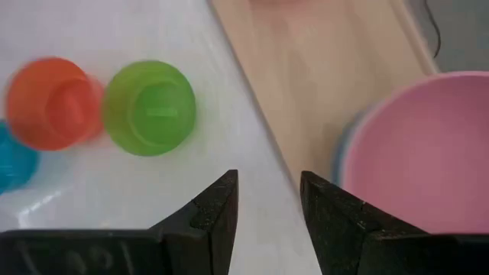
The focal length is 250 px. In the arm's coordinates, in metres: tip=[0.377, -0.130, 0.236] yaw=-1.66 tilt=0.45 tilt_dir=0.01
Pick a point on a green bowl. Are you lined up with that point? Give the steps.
Green bowl: pixel (148, 105)
Where the gripper would land: (263, 167)
Error right in the image ≈ -0.159 m
Error up in the image ≈ 0.084 m
Image right, in the arm's axes = (cos(yaw), sin(yaw)) = (cos(-1.66), sin(-1.66)) = (-0.089, -0.996)
Image up, in the arm's axes = (-sin(yaw), cos(yaw)) = (0.996, -0.089)
Move = error right * image right + error up * image up = -0.159 * (-0.089, -0.996) + 0.084 * (0.996, -0.089) = (0.098, 0.151) m
Target = tip + move = (0.377, -0.130) + (0.098, 0.151) = (0.475, 0.021) m
Length of the move = sqrt(0.098^2 + 0.151^2) = 0.180 m
Lined up (within 0.02 m)? 0.180 >= 0.02, so no
